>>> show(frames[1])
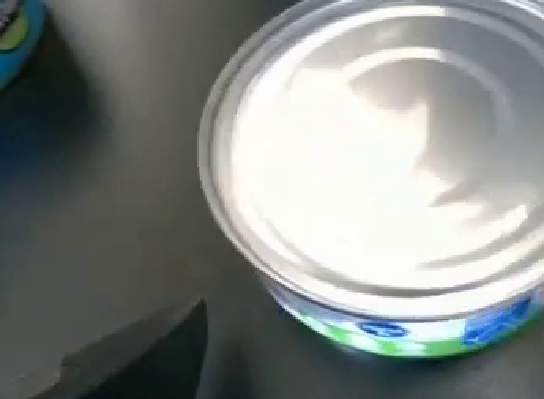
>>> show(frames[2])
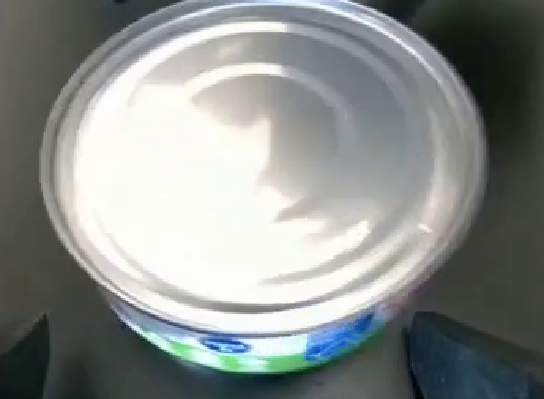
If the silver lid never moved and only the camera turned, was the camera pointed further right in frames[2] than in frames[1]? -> Yes
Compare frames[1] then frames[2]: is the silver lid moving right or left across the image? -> Left
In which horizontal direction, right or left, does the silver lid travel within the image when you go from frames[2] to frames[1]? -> Right
